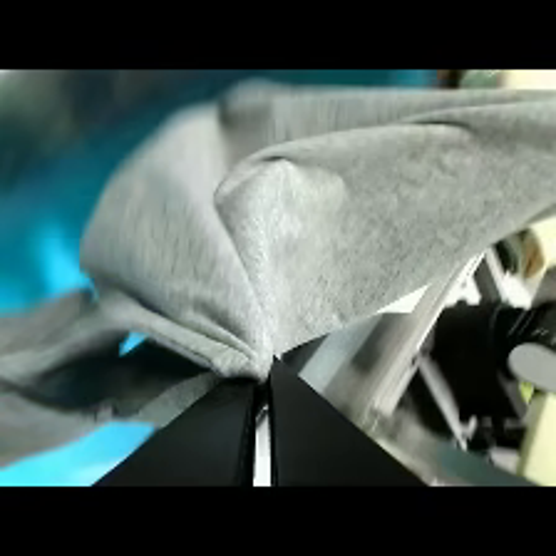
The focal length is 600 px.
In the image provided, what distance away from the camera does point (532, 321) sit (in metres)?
0.644

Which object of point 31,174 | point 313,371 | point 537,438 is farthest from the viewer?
point 537,438

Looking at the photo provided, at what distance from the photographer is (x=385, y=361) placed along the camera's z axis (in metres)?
0.671

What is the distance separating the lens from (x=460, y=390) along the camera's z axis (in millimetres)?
712

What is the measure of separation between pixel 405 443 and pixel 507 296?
0.384m

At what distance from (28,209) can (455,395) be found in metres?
0.534

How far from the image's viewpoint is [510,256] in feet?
2.804

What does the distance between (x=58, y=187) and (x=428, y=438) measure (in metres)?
0.397

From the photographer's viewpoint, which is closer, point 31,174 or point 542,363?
point 31,174

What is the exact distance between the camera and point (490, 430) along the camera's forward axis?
2.564 ft

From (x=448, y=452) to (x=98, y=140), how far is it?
40.0cm

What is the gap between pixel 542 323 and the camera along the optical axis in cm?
63.0

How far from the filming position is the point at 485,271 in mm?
805

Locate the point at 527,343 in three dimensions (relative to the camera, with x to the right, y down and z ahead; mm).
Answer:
(286, 60, 634)

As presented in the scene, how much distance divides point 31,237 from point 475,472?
40.2 cm

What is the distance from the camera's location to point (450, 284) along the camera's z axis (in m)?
0.752

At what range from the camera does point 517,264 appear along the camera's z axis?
2.824 ft

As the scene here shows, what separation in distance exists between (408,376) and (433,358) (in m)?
0.049

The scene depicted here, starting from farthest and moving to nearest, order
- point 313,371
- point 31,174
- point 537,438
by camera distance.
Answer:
1. point 537,438
2. point 313,371
3. point 31,174

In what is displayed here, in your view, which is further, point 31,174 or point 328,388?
point 328,388

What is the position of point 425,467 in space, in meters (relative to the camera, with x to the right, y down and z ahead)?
(0.149, 0.161, 0.531)

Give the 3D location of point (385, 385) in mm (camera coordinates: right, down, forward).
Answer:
(138, 107, 649)

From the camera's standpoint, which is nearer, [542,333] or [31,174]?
[31,174]
